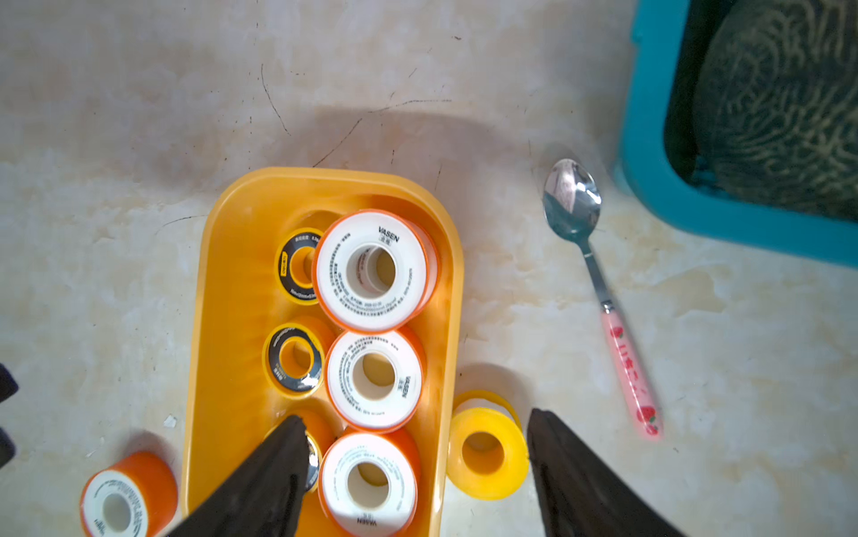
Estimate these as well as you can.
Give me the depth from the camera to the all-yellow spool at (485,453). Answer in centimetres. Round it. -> 22 cm.
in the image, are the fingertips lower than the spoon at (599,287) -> Yes.
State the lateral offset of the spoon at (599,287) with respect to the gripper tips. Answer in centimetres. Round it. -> 12 cm right.
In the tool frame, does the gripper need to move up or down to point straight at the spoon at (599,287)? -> Down.
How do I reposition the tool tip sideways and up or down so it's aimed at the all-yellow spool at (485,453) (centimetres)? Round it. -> 5 cm right, 13 cm down.
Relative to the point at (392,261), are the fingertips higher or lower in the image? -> Lower.
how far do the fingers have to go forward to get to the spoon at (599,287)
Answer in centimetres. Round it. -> 12 cm.
